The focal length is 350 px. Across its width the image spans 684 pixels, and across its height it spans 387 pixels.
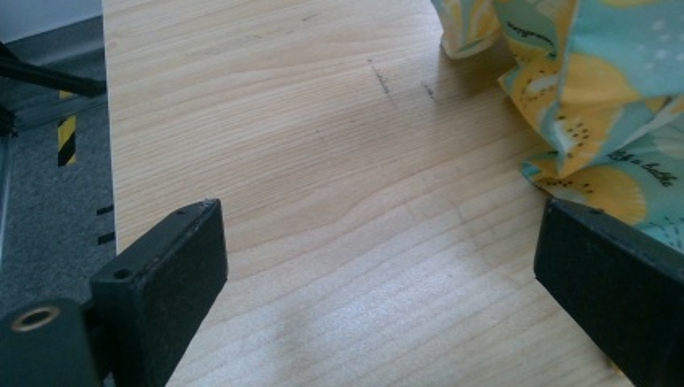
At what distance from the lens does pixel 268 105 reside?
0.192 meters

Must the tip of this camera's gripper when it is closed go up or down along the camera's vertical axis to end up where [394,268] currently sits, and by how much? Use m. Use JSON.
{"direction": "down", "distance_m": 0.023}

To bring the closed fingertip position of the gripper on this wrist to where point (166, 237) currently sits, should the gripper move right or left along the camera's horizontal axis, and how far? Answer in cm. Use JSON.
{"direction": "left", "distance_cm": 4.6}

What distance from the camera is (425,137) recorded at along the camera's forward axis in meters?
0.172

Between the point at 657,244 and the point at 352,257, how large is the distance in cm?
9.8

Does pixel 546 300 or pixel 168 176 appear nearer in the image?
pixel 546 300

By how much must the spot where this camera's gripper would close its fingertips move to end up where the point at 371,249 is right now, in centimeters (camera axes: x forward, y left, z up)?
(3.4, -0.3, -1.6)

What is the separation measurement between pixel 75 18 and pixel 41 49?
156 mm

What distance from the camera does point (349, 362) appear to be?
0.127m

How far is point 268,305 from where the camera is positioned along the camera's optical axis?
14.0 cm

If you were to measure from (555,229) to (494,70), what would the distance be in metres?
0.132

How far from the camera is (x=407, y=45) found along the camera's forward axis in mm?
205

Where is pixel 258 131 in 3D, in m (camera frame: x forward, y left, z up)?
(0.184, 0.044, 0.033)

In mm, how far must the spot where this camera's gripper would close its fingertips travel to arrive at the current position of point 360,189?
49

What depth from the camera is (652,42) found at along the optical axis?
103 mm

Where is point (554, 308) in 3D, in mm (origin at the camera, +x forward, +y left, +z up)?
(129, -79, -43)

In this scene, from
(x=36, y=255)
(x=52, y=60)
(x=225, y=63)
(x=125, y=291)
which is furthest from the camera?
(x=52, y=60)

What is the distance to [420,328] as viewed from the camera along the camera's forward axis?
0.429ft

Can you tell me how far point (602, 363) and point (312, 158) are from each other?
0.139 m

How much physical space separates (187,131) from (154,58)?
71 millimetres

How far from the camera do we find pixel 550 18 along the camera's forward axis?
0.403 feet

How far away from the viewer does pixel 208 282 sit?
0.086 meters

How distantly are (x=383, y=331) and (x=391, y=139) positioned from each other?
0.090 metres

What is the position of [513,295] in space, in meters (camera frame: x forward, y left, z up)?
(0.133, -0.065, -0.039)

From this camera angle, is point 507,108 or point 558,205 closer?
point 558,205

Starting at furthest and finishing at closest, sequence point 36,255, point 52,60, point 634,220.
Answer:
1. point 52,60
2. point 36,255
3. point 634,220

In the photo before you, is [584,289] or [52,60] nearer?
[584,289]
